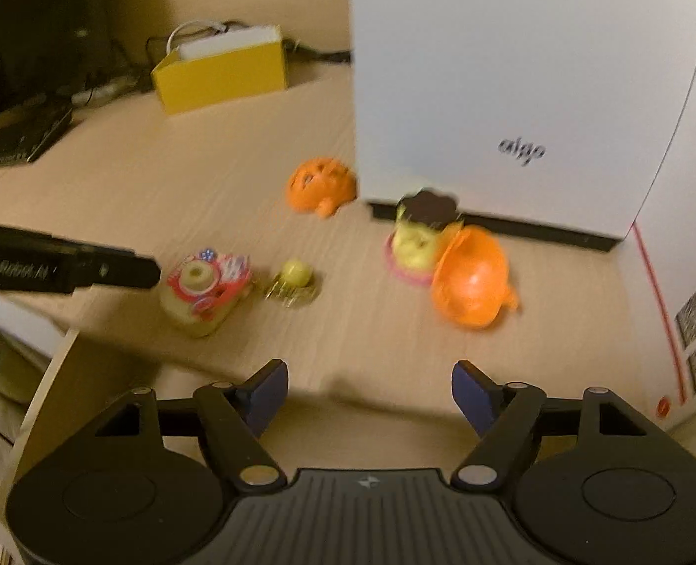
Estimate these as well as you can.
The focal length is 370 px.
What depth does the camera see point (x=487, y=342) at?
22 cm from the camera.

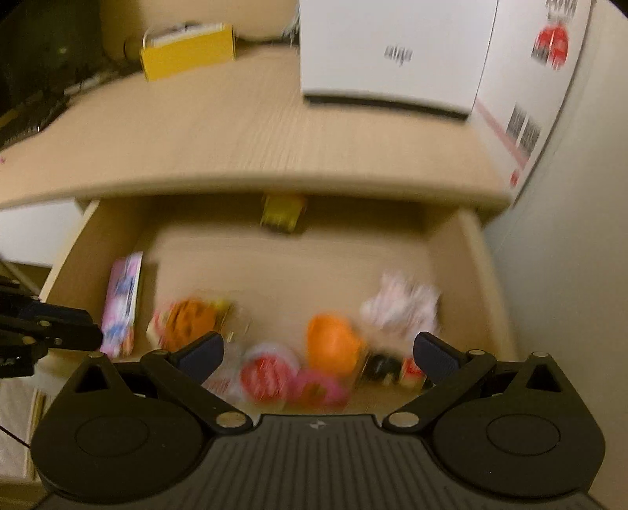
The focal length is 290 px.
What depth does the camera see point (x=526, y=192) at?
19 cm from the camera.

